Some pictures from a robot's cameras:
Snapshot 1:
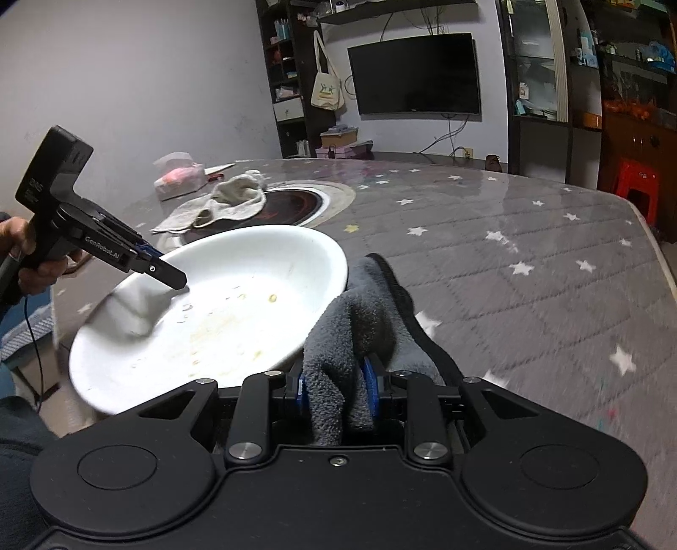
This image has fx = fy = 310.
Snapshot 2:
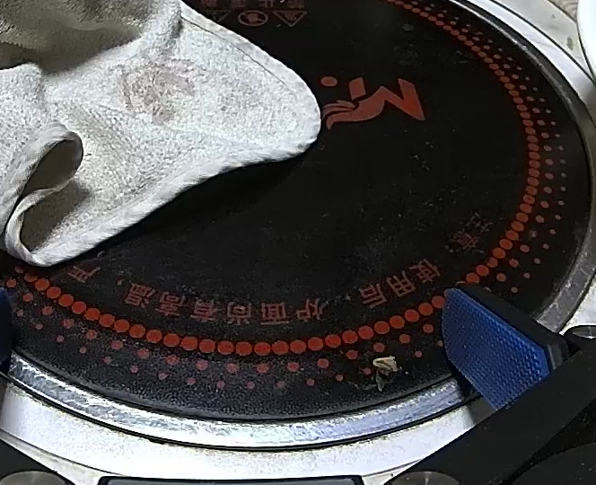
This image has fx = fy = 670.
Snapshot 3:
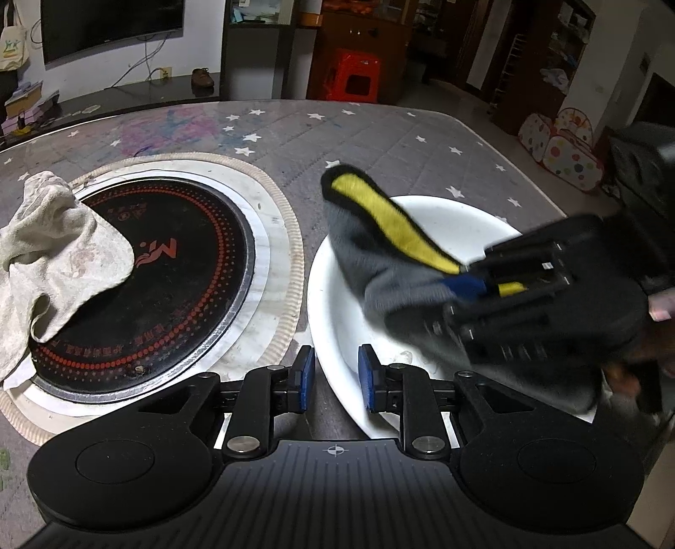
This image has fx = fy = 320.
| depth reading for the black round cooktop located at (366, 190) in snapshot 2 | 19.9 cm |
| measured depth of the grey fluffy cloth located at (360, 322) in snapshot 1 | 13.5 cm |
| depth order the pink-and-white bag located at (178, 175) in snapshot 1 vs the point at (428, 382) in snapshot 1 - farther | The pink-and-white bag located at (178, 175) in snapshot 1 |
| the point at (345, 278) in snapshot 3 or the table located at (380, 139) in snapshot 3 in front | The point at (345, 278) in snapshot 3 |
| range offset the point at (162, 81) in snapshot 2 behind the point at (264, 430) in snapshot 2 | 7.7 cm |
